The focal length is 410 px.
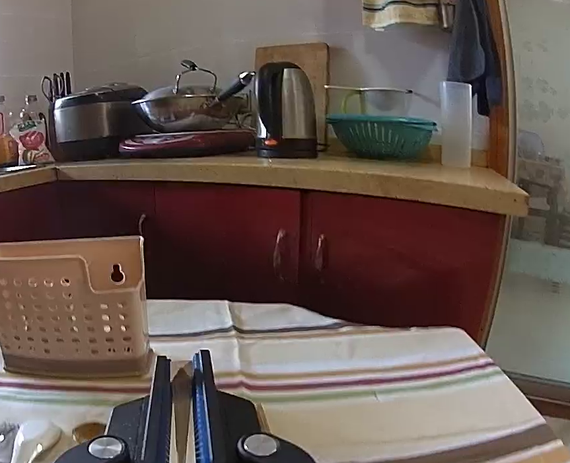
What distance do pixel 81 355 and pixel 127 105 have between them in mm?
971

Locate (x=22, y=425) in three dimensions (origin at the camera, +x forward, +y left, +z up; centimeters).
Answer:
(29.0, 24.0, -18.4)

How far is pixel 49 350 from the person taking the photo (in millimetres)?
369

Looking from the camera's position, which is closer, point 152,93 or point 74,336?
point 74,336

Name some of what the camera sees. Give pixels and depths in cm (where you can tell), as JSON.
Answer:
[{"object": "thin chopstick", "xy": [181, 411]}, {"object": "pink perforated utensil holder", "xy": [67, 308], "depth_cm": 36.2}, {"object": "glass sliding door", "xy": [569, 146]}]

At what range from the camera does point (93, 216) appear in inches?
38.30

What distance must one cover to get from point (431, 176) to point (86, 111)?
0.96m

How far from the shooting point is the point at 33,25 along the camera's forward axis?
1363 mm

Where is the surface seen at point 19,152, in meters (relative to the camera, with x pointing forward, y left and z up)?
(1.101, 0.848, 0.282)

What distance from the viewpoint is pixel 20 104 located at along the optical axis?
3.917 feet

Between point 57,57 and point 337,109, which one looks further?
point 57,57

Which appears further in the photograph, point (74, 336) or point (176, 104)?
point (176, 104)

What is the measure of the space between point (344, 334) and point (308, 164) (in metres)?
0.39

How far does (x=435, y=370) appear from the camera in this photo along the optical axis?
0.44 meters

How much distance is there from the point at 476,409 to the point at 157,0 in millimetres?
1641

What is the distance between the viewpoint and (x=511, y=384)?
15.93 inches

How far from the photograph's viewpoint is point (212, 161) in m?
0.85

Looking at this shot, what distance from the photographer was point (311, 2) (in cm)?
117.5
